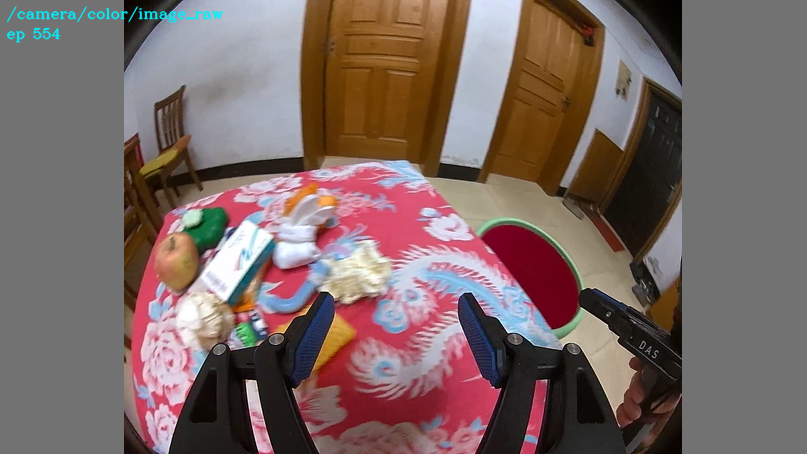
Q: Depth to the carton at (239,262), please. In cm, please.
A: 17.7
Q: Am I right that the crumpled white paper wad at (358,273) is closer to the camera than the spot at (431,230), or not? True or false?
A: true
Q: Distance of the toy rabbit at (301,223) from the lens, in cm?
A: 22.2
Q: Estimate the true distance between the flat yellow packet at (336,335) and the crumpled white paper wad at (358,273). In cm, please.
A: 5.9
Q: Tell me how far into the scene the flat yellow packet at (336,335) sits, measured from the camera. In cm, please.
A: 16.2
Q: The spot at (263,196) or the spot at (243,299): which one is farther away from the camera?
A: spot at (263,196)
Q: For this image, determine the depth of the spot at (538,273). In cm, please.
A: 40.3
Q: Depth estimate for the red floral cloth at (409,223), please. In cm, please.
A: 30.9
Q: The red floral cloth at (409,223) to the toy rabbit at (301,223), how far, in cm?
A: 15.1
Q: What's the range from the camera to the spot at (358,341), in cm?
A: 18.3
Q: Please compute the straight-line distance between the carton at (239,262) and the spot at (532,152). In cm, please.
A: 224.0
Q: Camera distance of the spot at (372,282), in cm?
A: 18.5
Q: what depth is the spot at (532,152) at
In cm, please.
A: 165.0
